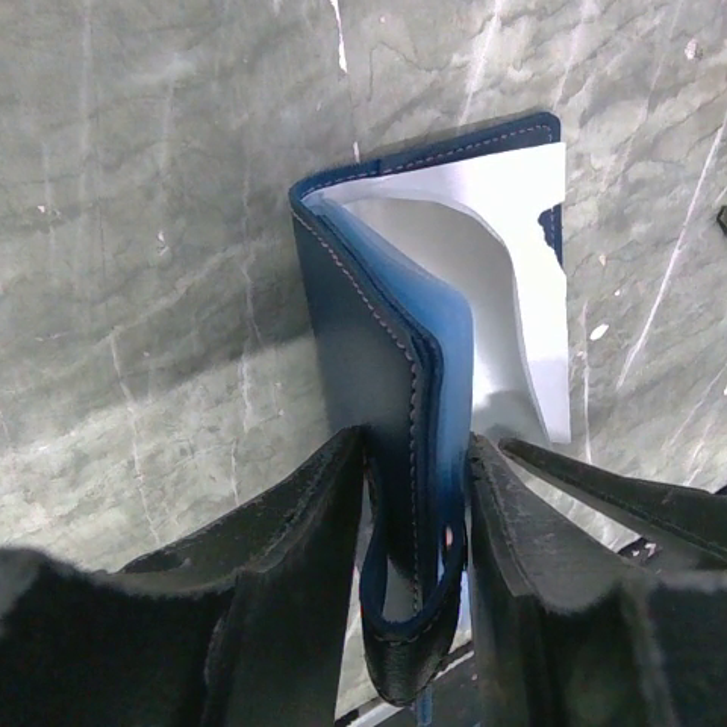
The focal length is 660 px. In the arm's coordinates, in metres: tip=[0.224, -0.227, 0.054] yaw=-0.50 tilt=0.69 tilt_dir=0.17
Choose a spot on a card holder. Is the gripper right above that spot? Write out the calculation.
Card holder: pixel (362, 364)
Going straight down, the gripper lands at: (335, 370)
Gap right in the image: about -0.011 m (measured in the arm's xy plane; from this camera angle, the point appears right of the landing spot)
Gap up in the image: about 0.022 m
Image right, in the arm's axes = (cos(yaw), sin(yaw)) = (cos(-0.50), sin(-0.50)) = (0.878, -0.479)
Image up, in the arm's axes = (-sin(yaw), cos(yaw)) = (0.479, 0.878)
Move = gap right * image right + gap up * image up = -0.011 * (0.878, -0.479) + 0.022 * (0.479, 0.878) = (0.001, 0.025) m
Target = tip + move = (0.224, -0.227) + (0.001, 0.025) = (0.225, -0.202) m
Distance to move = sqrt(0.001^2 + 0.025^2) = 0.025 m
Lined up (within 0.02 m)? 0.025 >= 0.02, so no
